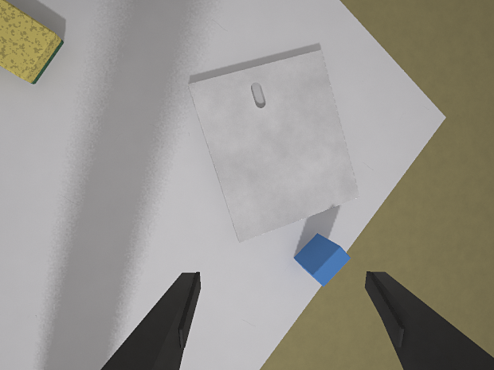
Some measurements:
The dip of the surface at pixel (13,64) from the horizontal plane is 0 degrees.
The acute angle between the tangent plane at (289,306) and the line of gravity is 90 degrees.
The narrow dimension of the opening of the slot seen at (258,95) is 0.5 inches.
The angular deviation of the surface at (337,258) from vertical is 90 degrees.
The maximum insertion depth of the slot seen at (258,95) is 0.3 inches.
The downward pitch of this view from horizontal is 77 degrees.
